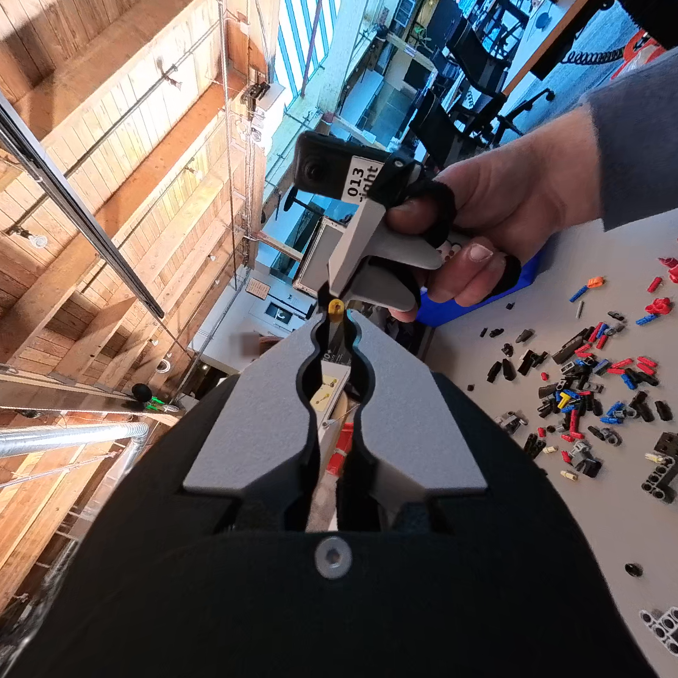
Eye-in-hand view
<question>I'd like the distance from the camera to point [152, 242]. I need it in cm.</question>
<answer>460.0 centimeters</answer>
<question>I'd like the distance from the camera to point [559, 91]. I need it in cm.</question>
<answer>257.1 centimeters</answer>
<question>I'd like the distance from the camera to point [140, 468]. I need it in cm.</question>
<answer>6.6 centimeters</answer>
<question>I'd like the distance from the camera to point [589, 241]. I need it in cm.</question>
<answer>41.4 centimeters</answer>
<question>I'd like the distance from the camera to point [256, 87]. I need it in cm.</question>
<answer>407.2 centimeters</answer>
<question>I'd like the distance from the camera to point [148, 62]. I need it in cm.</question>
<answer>301.9 centimeters</answer>
